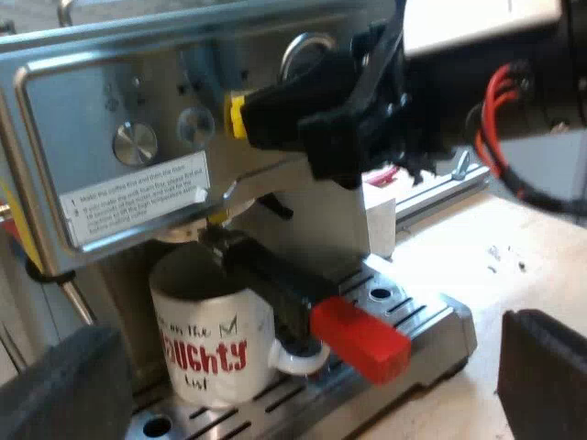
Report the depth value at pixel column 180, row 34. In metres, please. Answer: Approximately 0.242 m
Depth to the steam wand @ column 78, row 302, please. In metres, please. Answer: Approximately 0.374 m
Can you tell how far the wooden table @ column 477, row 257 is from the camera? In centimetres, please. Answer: Approximately 65.1 cm
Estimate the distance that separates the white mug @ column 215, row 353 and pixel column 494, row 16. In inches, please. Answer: Approximately 10.3 in
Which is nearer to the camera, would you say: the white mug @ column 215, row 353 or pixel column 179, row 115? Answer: Pixel column 179, row 115
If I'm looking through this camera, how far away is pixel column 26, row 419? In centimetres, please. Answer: Approximately 8.3 cm
